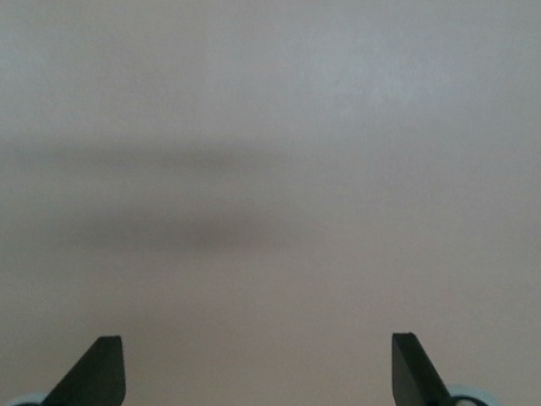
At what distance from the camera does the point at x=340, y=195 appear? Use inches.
Looks like 21.2 inches.

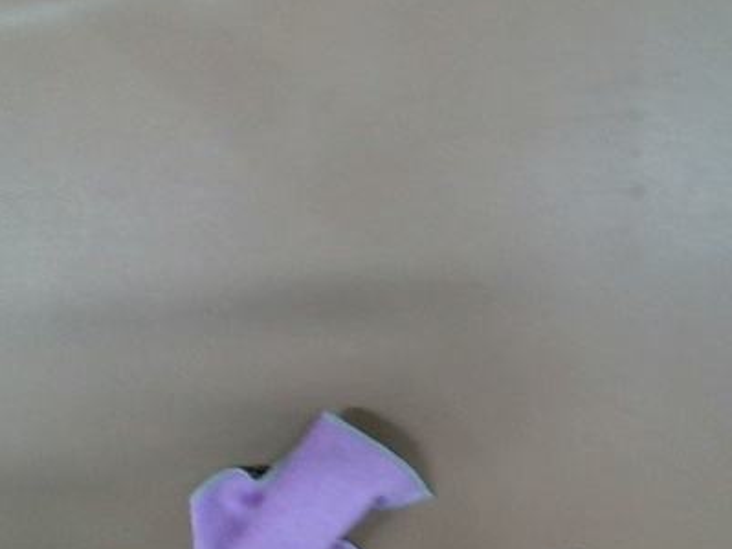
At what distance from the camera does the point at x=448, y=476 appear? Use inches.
Looks like 19.2 inches.

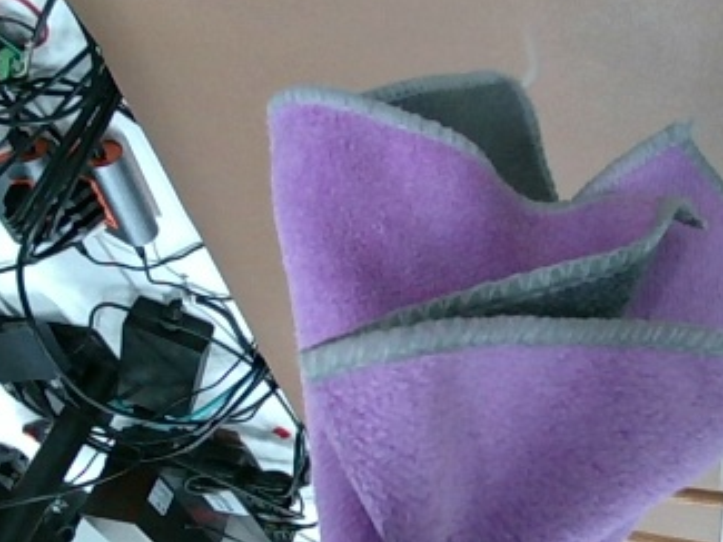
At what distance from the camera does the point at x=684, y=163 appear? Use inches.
Looks like 7.0 inches.

